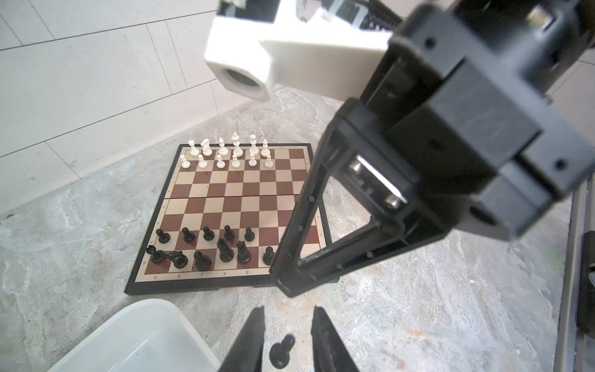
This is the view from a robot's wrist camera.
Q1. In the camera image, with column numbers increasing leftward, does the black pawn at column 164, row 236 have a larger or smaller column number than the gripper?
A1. Larger.

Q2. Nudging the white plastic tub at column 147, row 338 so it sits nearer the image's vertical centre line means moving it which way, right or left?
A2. Right.

